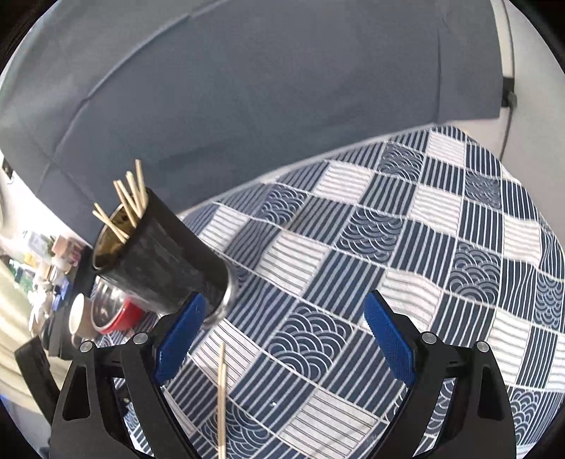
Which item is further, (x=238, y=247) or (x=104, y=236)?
(x=238, y=247)

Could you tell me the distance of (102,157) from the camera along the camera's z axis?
0.279 meters

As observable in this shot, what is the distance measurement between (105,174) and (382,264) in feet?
1.617

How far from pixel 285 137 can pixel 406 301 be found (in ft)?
0.969

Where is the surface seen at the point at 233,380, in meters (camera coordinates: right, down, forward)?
(-0.056, 0.169, 0.206)

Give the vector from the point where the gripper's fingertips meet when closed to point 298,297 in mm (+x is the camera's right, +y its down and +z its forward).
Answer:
(18, 35, 114)

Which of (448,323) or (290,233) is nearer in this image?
(448,323)

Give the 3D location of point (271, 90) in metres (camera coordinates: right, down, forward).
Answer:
(-0.016, -0.209, 0.263)

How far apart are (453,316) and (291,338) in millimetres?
178

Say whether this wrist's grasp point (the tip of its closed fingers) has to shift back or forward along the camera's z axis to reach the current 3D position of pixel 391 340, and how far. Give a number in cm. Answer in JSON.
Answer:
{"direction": "back", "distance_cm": 5.3}

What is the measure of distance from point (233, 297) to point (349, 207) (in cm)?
19.8

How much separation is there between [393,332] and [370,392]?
0.461ft

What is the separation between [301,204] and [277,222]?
4.6 cm

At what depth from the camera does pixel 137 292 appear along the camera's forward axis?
17.5cm

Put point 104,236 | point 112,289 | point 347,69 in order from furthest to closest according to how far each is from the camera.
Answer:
point 112,289, point 347,69, point 104,236

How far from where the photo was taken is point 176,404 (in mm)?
199

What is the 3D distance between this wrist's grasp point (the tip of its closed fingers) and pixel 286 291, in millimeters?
128

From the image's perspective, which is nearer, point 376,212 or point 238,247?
point 376,212

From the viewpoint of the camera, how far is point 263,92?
264 millimetres

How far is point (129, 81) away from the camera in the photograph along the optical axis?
197 mm

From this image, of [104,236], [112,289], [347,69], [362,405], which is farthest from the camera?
[112,289]

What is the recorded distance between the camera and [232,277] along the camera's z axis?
11.21 inches

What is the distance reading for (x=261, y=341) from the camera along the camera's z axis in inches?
8.87

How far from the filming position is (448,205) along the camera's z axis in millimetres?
231

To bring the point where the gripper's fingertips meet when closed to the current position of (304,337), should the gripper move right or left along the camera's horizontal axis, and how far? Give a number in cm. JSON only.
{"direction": "right", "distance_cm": 2.4}

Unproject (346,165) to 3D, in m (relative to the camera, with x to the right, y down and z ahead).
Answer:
(0.105, -0.114, 0.332)

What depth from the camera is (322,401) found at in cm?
16.5
